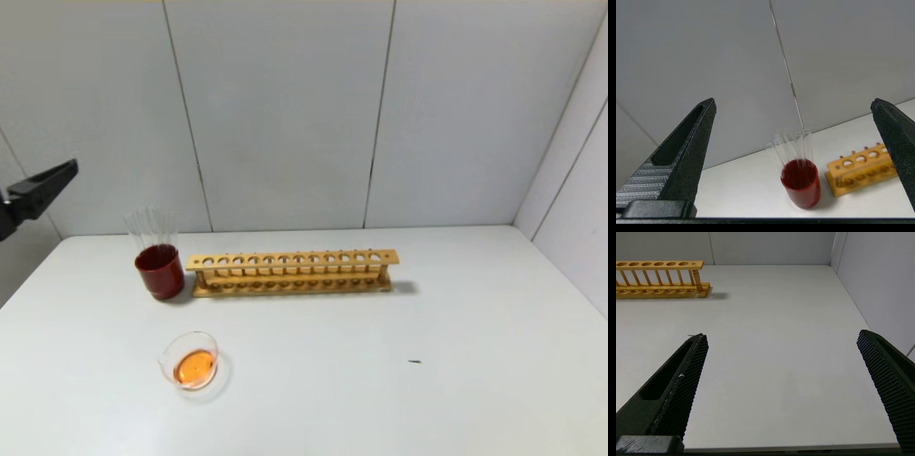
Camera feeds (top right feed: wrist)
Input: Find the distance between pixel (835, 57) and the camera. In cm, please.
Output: Roughly 48.1 cm.
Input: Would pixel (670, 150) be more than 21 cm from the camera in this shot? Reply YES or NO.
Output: NO.
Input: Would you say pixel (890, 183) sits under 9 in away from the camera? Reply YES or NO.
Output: NO.
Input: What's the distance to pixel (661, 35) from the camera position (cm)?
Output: Roughly 41.5 cm.
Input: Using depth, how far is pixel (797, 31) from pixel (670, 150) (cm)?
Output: Roughly 41.4 cm.
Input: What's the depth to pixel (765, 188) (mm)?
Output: Roughly 533 mm.
